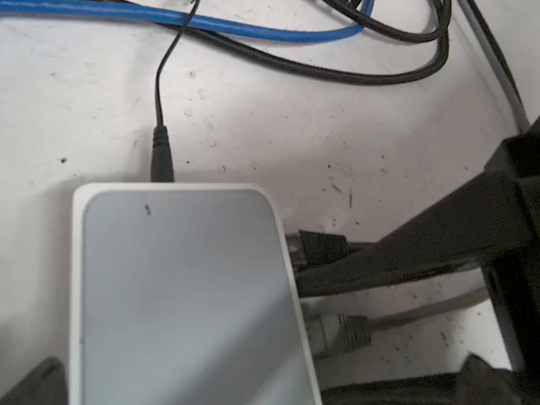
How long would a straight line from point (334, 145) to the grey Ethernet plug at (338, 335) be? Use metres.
About 0.094 meters.
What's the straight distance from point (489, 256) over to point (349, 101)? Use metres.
About 0.131 meters.
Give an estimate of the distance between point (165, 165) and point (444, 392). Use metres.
About 0.110 meters.
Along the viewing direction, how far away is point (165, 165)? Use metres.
About 0.145 meters.
